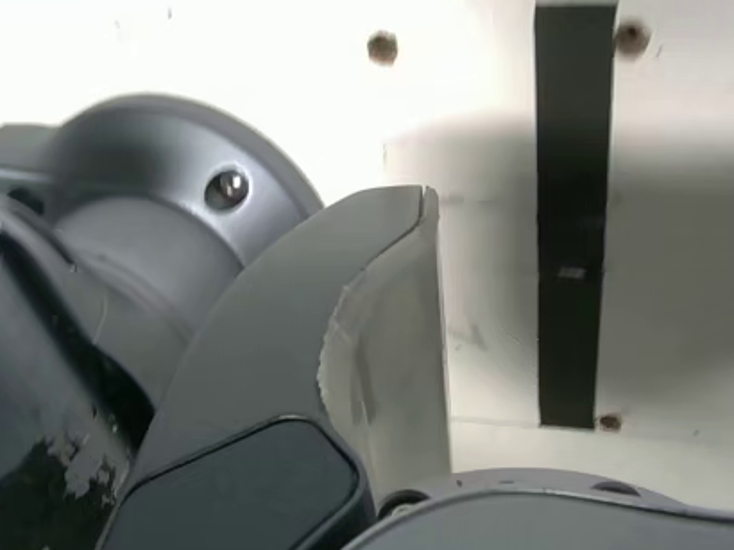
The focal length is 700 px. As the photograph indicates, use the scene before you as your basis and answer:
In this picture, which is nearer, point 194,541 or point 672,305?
point 194,541

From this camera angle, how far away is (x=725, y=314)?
8.08 inches

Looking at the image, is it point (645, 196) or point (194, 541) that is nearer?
point (194, 541)

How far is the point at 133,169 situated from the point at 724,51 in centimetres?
16.2

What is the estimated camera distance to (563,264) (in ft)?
0.690

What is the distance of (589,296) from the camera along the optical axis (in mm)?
214

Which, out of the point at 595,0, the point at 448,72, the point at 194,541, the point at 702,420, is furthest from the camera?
the point at 702,420

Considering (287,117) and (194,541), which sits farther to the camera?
(287,117)

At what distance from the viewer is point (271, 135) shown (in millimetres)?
211

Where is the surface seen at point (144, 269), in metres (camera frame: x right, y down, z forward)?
(-0.057, -0.002, 0.186)

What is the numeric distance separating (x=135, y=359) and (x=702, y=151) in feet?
0.504

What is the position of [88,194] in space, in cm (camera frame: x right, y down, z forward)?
(-7.9, -2.3, 20.7)

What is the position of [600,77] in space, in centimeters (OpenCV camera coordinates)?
(6.0, -5.1, 17.5)

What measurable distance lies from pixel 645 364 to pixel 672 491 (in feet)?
0.212

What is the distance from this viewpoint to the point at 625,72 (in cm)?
17.3

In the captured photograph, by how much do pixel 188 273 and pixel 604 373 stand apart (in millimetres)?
137

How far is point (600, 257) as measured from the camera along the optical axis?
20.6 cm

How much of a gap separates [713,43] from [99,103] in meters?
0.176

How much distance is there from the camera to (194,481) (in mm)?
72

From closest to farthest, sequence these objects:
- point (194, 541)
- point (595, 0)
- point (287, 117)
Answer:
1. point (194, 541)
2. point (595, 0)
3. point (287, 117)

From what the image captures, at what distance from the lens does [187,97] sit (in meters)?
0.211

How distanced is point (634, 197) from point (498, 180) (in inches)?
1.53

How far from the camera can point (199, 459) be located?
7.4 centimetres
